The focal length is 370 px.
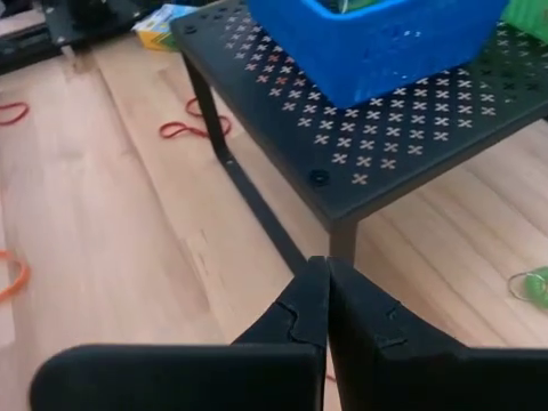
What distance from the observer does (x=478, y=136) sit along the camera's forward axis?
0.170 metres

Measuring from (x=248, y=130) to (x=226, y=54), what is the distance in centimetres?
6.9

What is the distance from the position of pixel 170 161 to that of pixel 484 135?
29.9cm

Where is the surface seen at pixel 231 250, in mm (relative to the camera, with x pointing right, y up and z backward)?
(-35, -38, -312)

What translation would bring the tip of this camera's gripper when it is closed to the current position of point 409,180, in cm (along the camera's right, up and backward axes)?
(4.3, 3.0, -5.3)

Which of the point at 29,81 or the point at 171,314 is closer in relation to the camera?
the point at 171,314

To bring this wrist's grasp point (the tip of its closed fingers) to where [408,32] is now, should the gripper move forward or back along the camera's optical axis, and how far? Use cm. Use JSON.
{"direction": "forward", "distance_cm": 5.1}

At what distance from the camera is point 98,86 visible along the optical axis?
0.487 metres

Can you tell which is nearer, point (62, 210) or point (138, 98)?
point (62, 210)

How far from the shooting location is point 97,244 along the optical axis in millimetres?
333

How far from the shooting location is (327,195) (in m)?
0.161

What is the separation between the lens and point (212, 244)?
0.317 metres

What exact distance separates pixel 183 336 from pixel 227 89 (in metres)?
0.176

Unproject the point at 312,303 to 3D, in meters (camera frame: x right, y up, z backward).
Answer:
(0.008, -0.020, -0.074)

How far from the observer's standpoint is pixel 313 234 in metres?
0.310

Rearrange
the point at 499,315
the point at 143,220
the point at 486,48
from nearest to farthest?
the point at 486,48
the point at 499,315
the point at 143,220

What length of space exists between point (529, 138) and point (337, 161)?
282 millimetres

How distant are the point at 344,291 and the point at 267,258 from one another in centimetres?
22.5

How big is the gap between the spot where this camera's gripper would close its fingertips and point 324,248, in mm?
195

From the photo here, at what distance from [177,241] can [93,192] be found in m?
0.115

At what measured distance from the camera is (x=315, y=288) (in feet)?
0.266

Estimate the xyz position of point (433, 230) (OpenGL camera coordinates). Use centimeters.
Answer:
(13.2, -2.0, -29.8)

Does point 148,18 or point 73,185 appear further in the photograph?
point 148,18

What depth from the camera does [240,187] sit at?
35.1cm

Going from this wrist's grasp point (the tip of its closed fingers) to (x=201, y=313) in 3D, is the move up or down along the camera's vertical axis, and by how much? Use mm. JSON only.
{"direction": "down", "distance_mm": 62}

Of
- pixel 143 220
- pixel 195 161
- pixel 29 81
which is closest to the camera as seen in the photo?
pixel 143 220

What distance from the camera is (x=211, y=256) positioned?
31.1 cm
